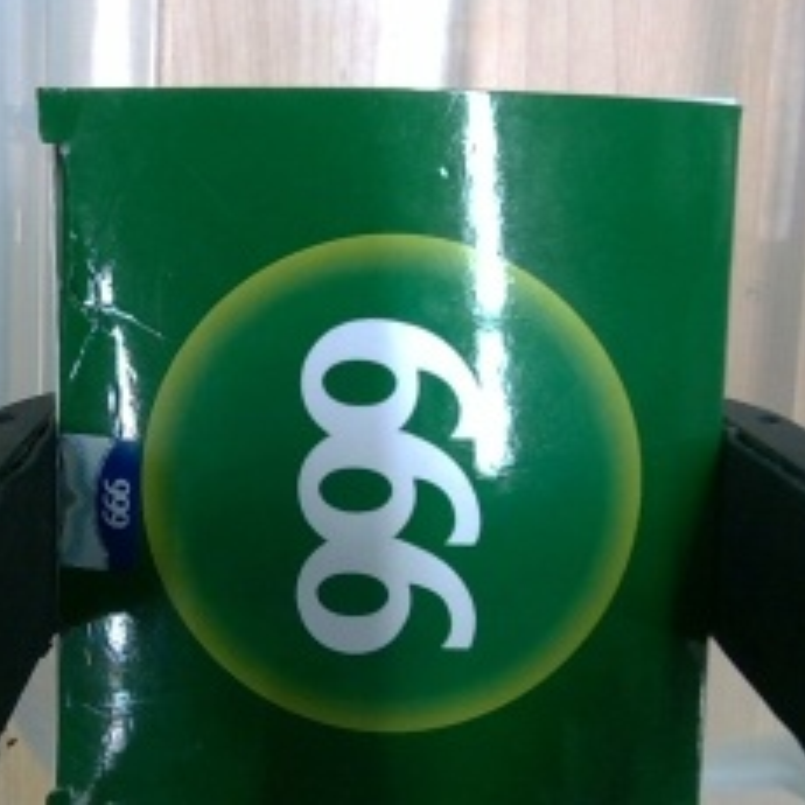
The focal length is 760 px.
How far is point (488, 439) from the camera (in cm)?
7.9
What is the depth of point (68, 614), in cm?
8.6
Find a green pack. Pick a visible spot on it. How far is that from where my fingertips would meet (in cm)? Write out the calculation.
Where the fingertips would meet: pixel (366, 443), depth ≈ 11.2 cm
Green pack: pixel (393, 278), depth ≈ 7.7 cm
Forward = object depth - fingertip depth = 7.7 - 11.2 = -3.5 cm
Right of the fingertips ≈ 0.0 cm
Down from the fingertips ≈ -1.9 cm
Straight-line distance = √(forward² + right² + down²) = √((-3.5)² + 0.0² + (-1.9)²) = 4.0 cm
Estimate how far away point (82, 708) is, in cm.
8.7
